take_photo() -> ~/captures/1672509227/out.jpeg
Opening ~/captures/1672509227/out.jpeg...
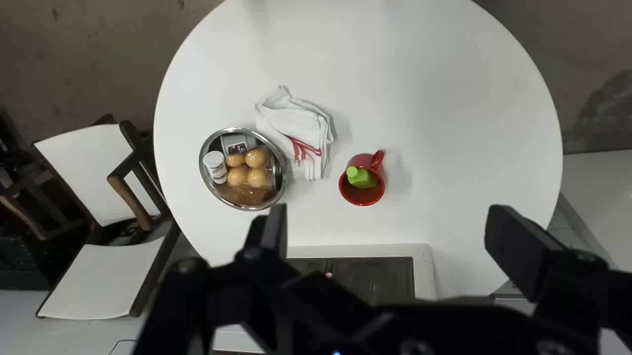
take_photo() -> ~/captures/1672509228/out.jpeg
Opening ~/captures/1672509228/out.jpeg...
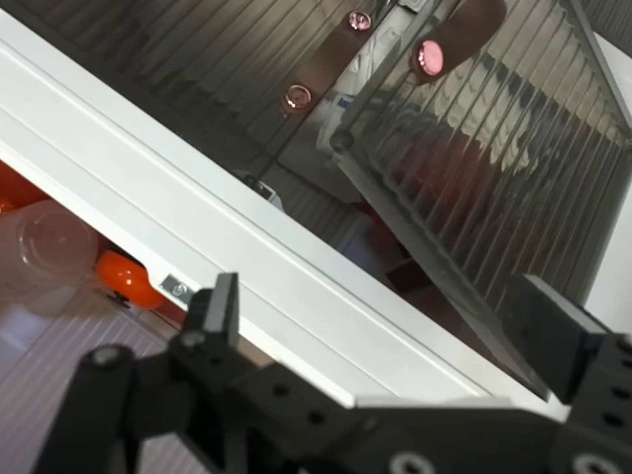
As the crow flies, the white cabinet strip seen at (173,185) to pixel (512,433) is 0.202 m.
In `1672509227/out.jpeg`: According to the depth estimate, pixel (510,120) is 0.703 m from the camera.
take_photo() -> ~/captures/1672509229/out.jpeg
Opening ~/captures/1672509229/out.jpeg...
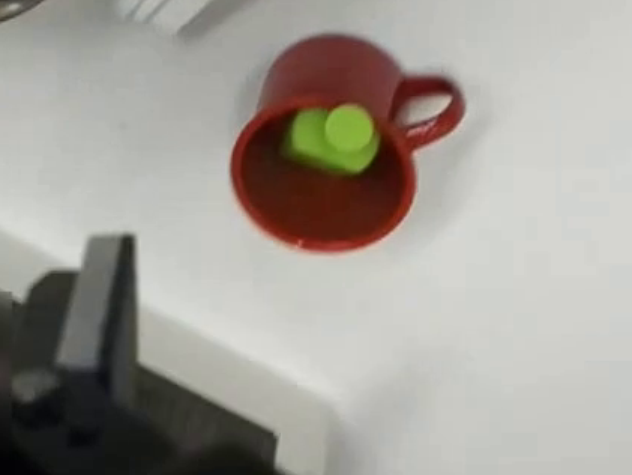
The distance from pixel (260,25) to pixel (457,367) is 0.275 m.
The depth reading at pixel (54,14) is 0.604 m.
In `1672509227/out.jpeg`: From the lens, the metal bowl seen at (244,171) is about 0.783 m away.
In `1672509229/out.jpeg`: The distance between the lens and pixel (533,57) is 0.593 m.
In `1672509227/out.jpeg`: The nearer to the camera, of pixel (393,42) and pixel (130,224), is pixel (393,42).
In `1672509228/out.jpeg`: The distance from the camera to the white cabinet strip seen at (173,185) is 0.249 m.
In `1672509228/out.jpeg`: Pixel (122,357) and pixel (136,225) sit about 0.146 m from each other.
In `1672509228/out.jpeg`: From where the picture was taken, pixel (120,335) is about 0.512 m away.
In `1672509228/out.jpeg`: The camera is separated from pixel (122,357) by 0.103 m.
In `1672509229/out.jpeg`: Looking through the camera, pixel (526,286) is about 0.692 m away.
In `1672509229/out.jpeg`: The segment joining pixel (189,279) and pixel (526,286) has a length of 0.212 m.
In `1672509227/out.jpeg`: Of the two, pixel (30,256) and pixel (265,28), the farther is pixel (30,256).
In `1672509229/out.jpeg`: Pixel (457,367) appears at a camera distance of 0.739 m.
